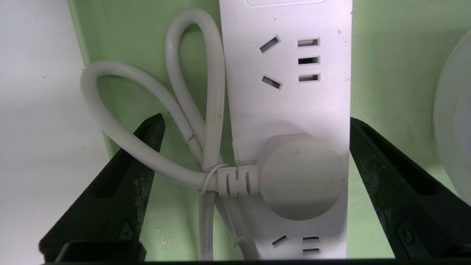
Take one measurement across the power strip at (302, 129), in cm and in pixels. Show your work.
Real size ≈ 4.7 cm
Edges: (232, 129), (349, 129)
Apparent size = 349 − 232 = 117 px
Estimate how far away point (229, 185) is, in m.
0.089
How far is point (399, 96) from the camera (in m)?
0.121
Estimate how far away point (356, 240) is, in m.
0.145
